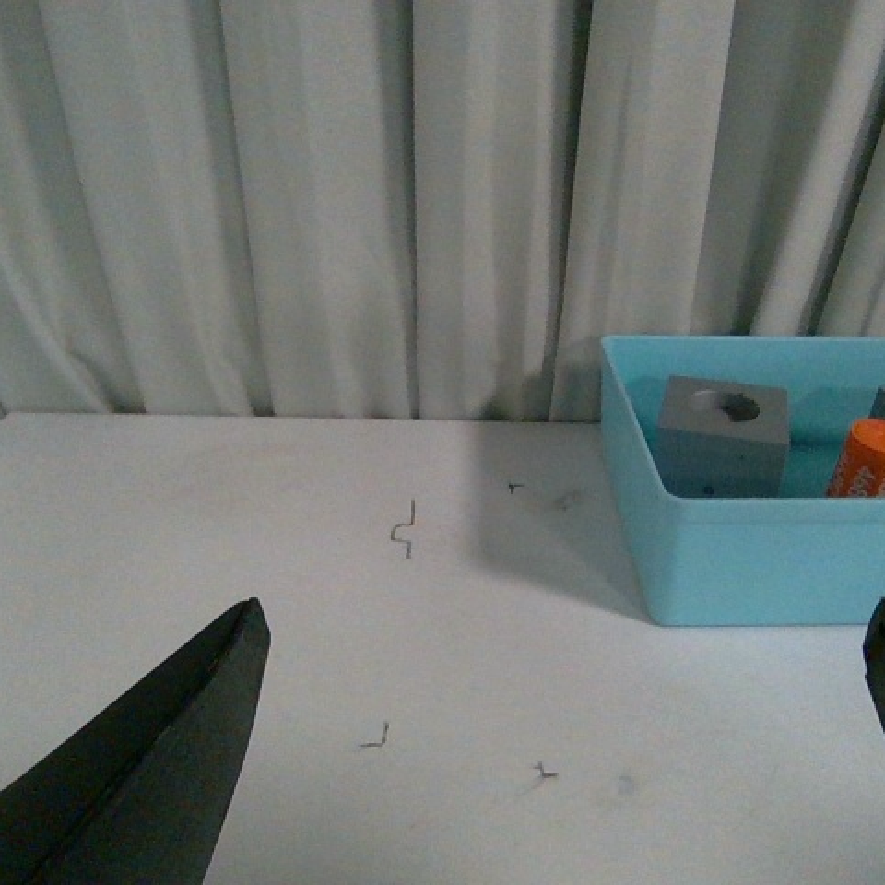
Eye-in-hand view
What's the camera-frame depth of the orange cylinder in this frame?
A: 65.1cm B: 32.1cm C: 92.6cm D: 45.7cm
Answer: D: 45.7cm
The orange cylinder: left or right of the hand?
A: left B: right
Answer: B: right
